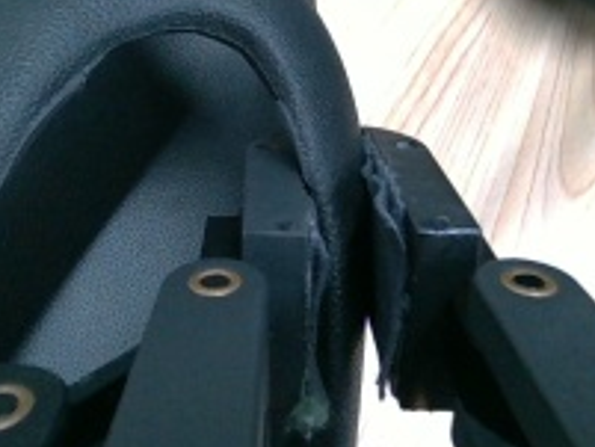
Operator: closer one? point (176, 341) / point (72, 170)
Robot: point (176, 341)
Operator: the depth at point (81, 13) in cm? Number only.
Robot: 7.4
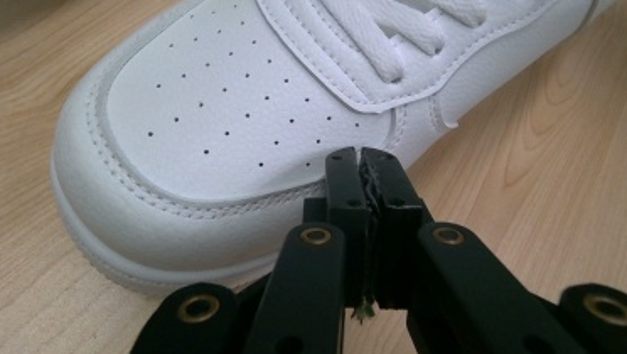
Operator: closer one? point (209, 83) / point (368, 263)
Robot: point (368, 263)
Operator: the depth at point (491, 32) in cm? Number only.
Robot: 13.8
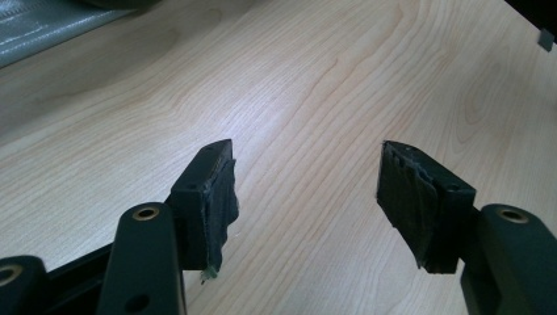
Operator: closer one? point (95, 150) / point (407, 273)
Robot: point (95, 150)
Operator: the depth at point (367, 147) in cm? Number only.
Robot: 21.6
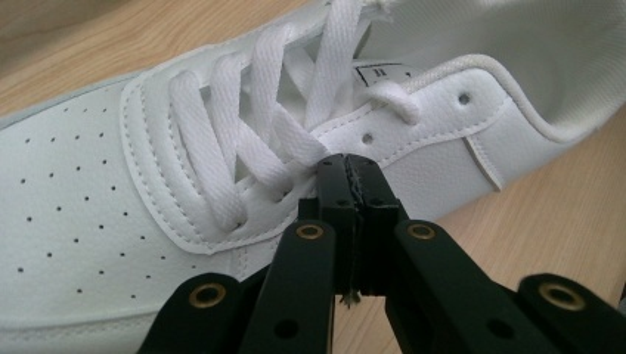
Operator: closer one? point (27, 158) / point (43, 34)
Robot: point (27, 158)
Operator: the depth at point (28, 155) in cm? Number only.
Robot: 12.2
